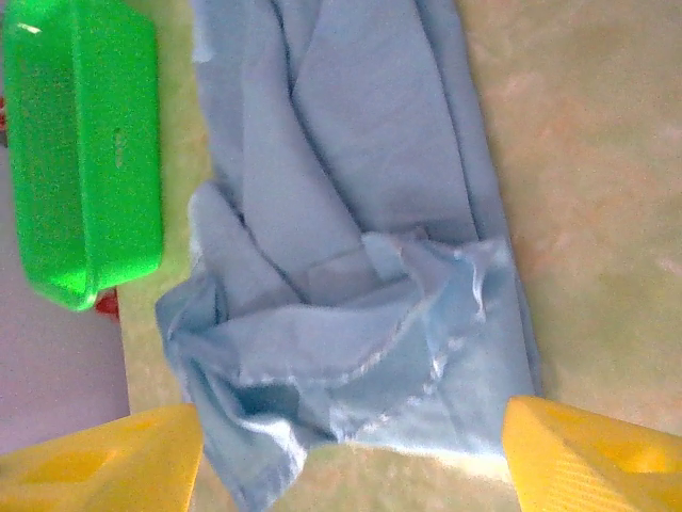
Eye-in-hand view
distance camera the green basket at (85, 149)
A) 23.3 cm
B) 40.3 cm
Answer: B
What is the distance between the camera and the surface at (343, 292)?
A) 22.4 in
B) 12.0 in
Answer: B
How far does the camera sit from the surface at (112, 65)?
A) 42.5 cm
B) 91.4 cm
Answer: A
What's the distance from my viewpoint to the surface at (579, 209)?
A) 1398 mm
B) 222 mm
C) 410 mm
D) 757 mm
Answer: B
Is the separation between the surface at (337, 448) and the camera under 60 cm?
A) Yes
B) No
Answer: A
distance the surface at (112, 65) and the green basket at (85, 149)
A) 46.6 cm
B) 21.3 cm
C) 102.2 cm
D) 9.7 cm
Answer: D
